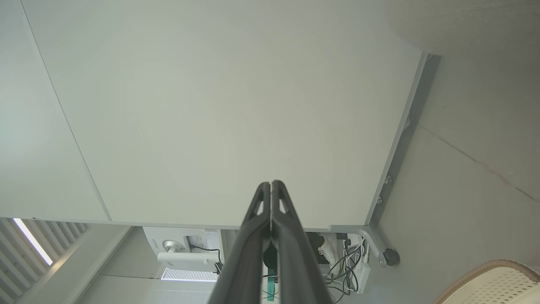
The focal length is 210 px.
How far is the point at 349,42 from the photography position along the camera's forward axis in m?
0.568

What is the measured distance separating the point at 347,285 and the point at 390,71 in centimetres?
111.9

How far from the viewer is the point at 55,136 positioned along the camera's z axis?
2.297ft

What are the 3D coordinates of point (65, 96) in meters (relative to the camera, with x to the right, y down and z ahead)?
(-0.651, -0.175, 0.638)

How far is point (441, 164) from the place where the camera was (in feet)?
1.853

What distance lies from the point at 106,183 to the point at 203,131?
18.30 inches

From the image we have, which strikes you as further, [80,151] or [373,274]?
[373,274]

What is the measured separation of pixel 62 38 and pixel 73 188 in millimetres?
565

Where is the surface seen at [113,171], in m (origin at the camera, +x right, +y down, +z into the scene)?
(-0.581, 0.073, 0.763)

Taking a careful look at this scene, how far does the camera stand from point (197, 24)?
555 mm

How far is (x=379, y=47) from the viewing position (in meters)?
0.572

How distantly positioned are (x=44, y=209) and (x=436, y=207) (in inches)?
58.47

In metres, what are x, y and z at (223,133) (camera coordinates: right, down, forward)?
(-0.152, -0.060, 0.694)

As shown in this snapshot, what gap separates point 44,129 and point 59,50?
29.6 cm

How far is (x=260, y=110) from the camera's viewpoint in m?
0.659

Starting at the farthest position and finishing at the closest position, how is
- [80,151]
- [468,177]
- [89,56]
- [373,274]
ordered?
[373,274] > [80,151] > [89,56] > [468,177]

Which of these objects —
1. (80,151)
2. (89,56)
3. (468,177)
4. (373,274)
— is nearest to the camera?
(468,177)

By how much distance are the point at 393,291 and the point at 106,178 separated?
1162 millimetres

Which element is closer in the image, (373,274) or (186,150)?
(186,150)

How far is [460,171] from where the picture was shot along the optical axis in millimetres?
500

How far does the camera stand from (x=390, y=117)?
0.661 meters

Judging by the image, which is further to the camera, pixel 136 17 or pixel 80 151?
pixel 80 151

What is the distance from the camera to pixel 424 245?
2.012 feet
